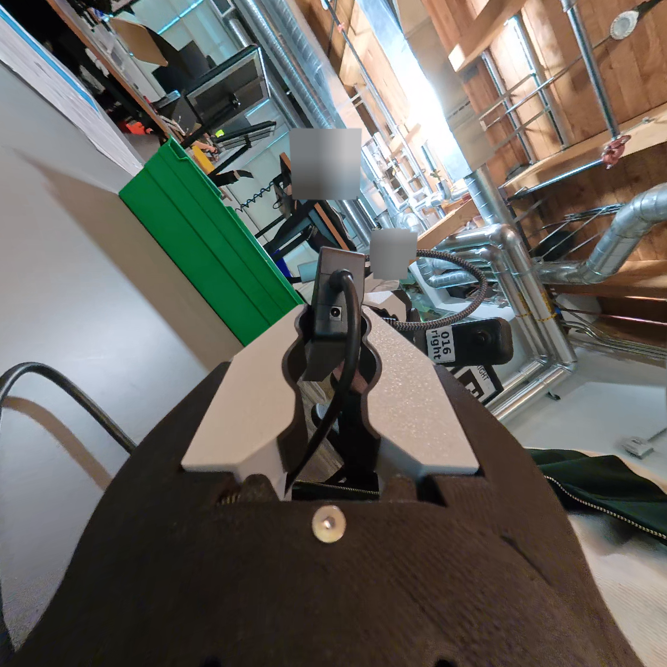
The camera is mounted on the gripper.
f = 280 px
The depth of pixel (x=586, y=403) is 2.61 metres.
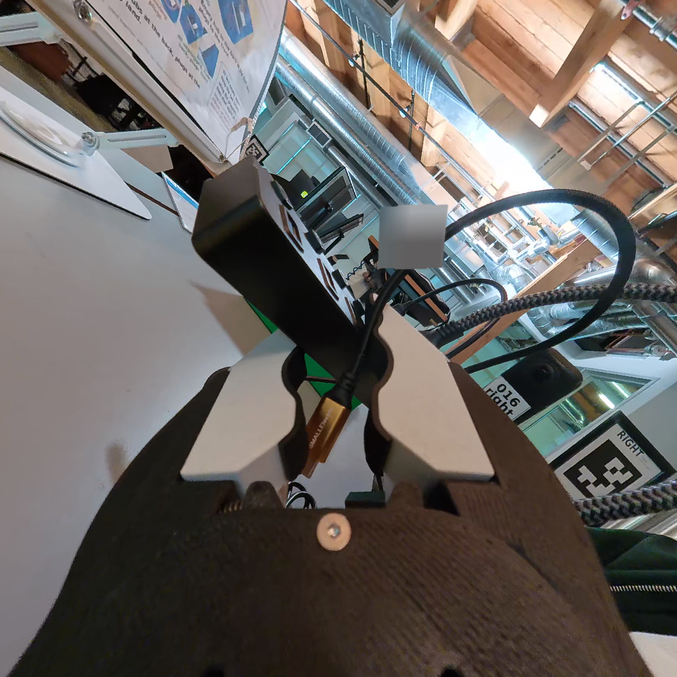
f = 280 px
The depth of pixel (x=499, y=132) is 2.34 metres.
